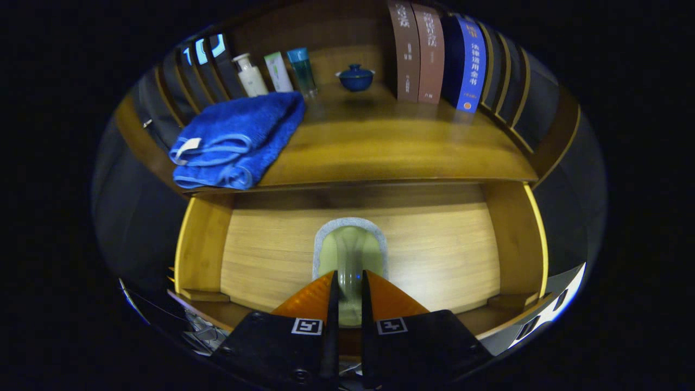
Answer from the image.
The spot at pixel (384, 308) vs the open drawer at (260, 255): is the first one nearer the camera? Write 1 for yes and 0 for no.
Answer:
1
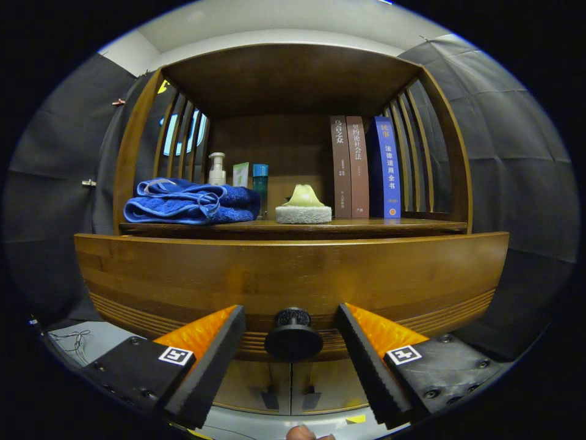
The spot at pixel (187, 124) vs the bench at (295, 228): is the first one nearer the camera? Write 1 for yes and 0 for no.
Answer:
0
